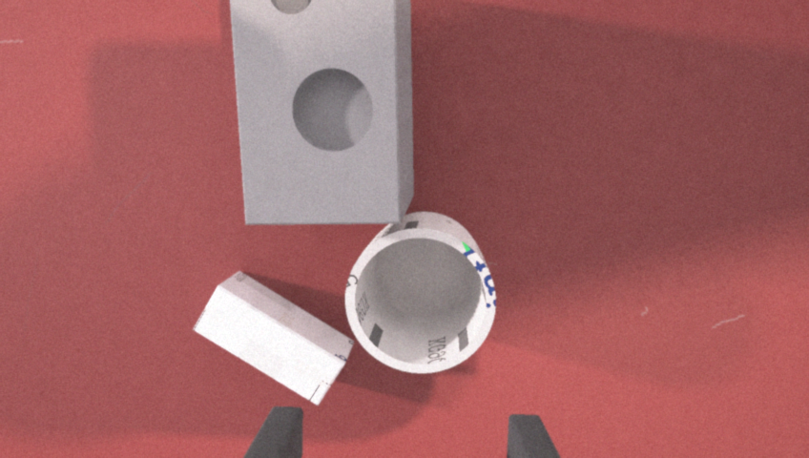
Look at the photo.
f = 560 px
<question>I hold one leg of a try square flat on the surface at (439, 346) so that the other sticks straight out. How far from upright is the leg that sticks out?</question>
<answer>89 deg</answer>
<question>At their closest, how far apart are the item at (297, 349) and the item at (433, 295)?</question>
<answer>18 mm</answer>
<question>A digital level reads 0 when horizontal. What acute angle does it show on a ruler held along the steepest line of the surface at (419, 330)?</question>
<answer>88 deg</answer>
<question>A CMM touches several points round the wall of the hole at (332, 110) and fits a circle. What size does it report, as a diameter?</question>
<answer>20 mm</answer>
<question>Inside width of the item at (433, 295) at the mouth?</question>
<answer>39 mm</answer>
